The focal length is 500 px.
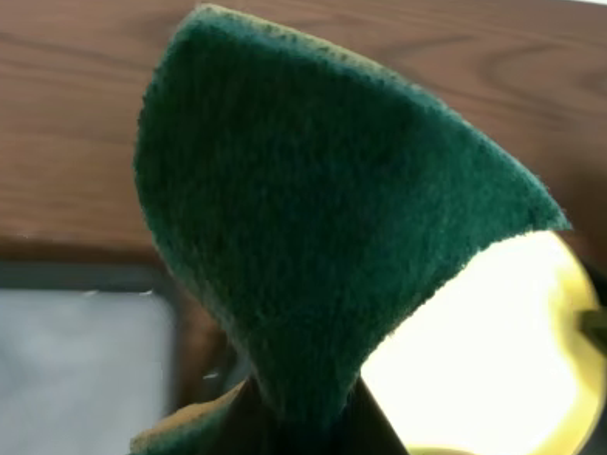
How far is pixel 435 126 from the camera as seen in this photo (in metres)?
0.078

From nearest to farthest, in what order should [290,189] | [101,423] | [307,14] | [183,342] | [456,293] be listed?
[290,189]
[101,423]
[183,342]
[456,293]
[307,14]

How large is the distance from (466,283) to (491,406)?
81 mm

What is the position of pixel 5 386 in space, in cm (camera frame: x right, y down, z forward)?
(-17.2, 9.1, 29.0)

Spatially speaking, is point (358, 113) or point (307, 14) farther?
point (307, 14)

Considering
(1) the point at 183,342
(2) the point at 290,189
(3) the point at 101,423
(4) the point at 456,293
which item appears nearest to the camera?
(2) the point at 290,189

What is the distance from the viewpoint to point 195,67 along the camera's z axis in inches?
3.00

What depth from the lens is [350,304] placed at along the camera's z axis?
0.077 metres

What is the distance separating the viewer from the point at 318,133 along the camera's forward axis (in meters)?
0.075

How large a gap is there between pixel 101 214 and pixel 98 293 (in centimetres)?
5.6

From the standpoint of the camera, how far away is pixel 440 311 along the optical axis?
34.5 cm

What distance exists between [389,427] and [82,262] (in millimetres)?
299

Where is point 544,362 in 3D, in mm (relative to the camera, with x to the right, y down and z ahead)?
(163, 92, 342)

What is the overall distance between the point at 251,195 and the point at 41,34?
1.290 feet

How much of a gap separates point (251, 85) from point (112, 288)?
272mm

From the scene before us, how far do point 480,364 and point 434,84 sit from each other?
23.1cm

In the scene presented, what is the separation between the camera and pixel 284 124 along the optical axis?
7.5cm

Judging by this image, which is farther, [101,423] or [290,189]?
[101,423]

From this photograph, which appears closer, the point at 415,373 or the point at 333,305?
the point at 333,305

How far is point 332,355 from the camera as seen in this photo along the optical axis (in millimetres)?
77

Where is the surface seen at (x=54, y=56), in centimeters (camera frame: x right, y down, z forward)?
(-19.0, -13.1, 37.9)

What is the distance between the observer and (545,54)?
457 mm

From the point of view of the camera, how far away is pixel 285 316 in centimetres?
7.7
